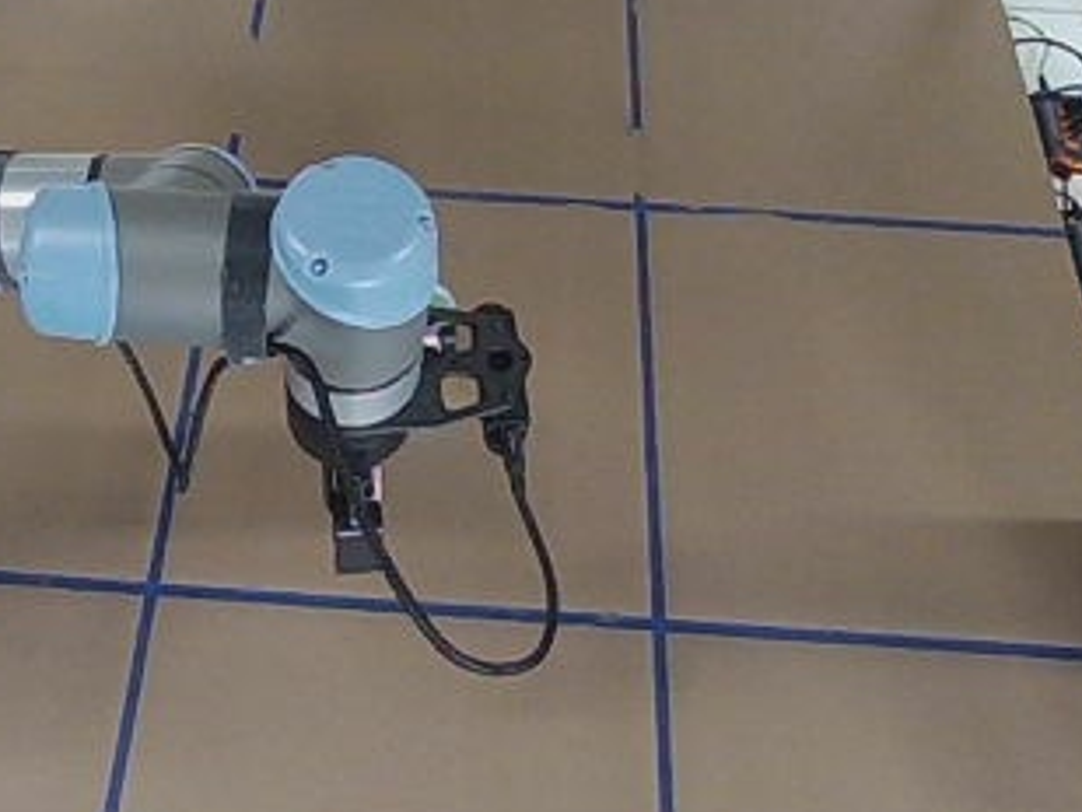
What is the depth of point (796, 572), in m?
1.03
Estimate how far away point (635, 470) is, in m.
1.08
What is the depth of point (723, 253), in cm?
121.3
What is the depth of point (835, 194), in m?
1.25
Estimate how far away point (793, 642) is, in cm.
100.2
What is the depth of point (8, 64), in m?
1.35
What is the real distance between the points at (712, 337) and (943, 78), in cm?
41.7
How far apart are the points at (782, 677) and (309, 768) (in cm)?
36.3
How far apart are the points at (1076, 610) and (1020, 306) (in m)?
0.28
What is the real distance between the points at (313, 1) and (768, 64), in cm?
48.6
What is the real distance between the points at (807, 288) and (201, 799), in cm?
67.9
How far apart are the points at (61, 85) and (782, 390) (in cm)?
76.5
